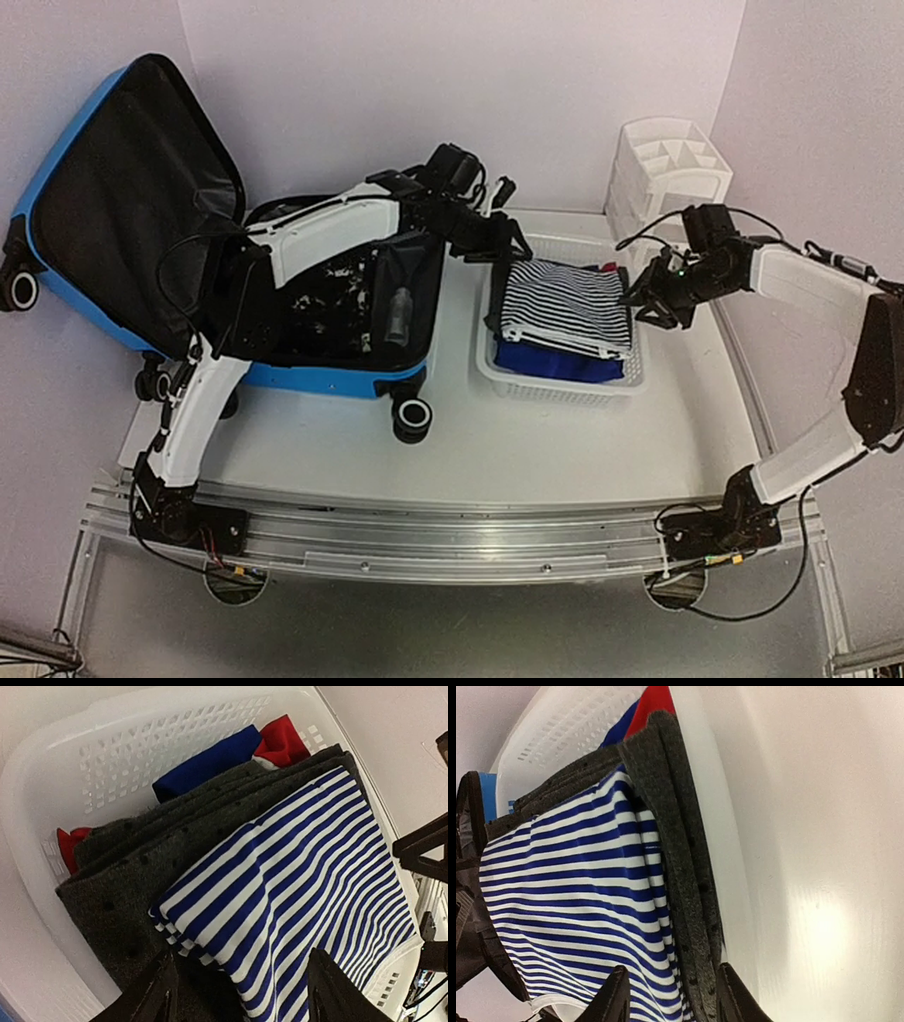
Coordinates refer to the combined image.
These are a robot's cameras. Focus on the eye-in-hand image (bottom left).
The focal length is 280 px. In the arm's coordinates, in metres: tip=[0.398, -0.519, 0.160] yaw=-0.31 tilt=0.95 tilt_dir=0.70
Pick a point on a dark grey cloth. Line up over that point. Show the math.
Dark grey cloth: at (112, 890)
Spot straight below the gripper: (211, 955)
Offset right in the image: about -0.043 m
Offset up in the image: about 0.025 m
Image right, in the arm's axes = (cos(yaw), sin(yaw)) = (cos(-0.31), sin(-0.31)) = (0.952, -0.305)
Image up, in the arm's axes = (-sin(yaw), cos(yaw)) = (0.305, 0.952)
Move = offset right * image right + offset up * image up = -0.043 * (0.952, -0.305) + 0.025 * (0.305, 0.952) = (-0.033, 0.037) m
Goal = tip + move = (0.398, -0.519) + (-0.033, 0.037) = (0.365, -0.482) m
Length of the move = sqrt((-0.033)^2 + 0.037^2) = 0.050 m
Lined up to begin with (within 0.02 m)? 0.050 >= 0.02, so no
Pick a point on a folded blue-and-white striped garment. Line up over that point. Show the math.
Folded blue-and-white striped garment: at (310, 866)
Spot straight below the gripper: (211, 955)
Offset right in the image: about 0.070 m
Offset up in the image: about 0.047 m
Image right, in the arm's axes = (cos(yaw), sin(yaw)) = (cos(-0.31), sin(-0.31)) = (0.952, -0.305)
Image up, in the arm's axes = (-sin(yaw), cos(yaw)) = (0.305, 0.952)
Move = offset right * image right + offset up * image up = 0.070 * (0.952, -0.305) + 0.047 * (0.305, 0.952) = (0.081, 0.023) m
Goal = tip + move = (0.398, -0.519) + (0.081, 0.023) = (0.479, -0.496) m
Length of the move = sqrt(0.081^2 + 0.023^2) = 0.084 m
Lined up to begin with (within 0.02 m)? 0.084 >= 0.02, so no
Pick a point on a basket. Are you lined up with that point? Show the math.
Basket: at (153, 750)
Spot straight below the gripper: (211, 955)
Offset right in the image: about -0.017 m
Offset up in the image: about 0.127 m
Image right, in the arm's axes = (cos(yaw), sin(yaw)) = (cos(-0.31), sin(-0.31)) = (0.952, -0.305)
Image up, in the arm's axes = (-sin(yaw), cos(yaw)) = (0.305, 0.952)
Move = offset right * image right + offset up * image up = -0.017 * (0.952, -0.305) + 0.127 * (0.305, 0.952) = (0.023, 0.126) m
Goal = tip + move = (0.398, -0.519) + (0.023, 0.126) = (0.421, -0.393) m
Length of the move = sqrt(0.023^2 + 0.126^2) = 0.128 m
Lined up (within 0.02 m)? 0.128 >= 0.02, so no
